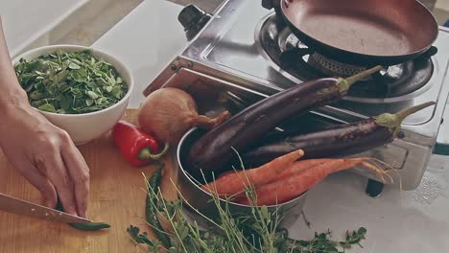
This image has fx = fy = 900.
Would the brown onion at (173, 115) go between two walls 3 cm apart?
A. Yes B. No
B.
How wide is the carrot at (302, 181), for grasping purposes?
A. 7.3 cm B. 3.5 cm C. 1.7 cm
B.
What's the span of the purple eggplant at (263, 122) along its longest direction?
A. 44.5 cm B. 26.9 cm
B.
